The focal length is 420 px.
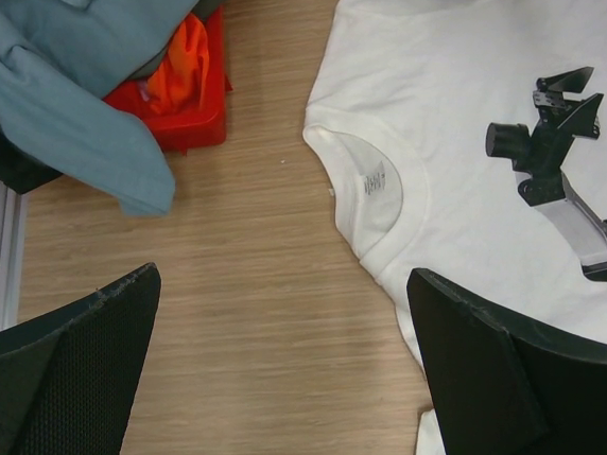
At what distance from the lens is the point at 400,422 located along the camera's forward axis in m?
0.35

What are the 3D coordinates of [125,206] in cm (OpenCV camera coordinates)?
(-15.4, -1.8, 35.7)

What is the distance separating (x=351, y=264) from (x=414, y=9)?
0.29m

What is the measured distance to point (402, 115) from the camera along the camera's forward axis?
0.42m

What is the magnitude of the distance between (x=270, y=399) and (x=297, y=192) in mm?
194

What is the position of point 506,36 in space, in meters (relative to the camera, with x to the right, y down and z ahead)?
(0.210, -0.198, 0.429)

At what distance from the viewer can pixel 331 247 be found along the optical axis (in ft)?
1.30

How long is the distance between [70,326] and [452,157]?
381mm

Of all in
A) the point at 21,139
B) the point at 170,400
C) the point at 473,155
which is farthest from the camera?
the point at 473,155

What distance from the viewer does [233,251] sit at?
406 mm

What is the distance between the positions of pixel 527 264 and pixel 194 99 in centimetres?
34.6

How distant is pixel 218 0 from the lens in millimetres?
374

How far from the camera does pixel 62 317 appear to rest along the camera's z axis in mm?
95

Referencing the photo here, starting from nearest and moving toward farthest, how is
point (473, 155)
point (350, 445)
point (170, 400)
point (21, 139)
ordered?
point (21, 139) < point (350, 445) < point (170, 400) < point (473, 155)

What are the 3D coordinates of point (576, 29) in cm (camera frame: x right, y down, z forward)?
(27.8, -20.2, 42.3)

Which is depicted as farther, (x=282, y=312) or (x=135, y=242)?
(x=135, y=242)

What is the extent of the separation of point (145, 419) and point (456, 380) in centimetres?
35.1

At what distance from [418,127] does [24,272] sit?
0.43 meters

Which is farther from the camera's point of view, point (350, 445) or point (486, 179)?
point (486, 179)

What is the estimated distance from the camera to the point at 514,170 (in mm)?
395

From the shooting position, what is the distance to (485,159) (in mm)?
400

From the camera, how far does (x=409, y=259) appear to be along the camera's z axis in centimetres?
38.5

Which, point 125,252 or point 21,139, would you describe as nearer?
point 21,139
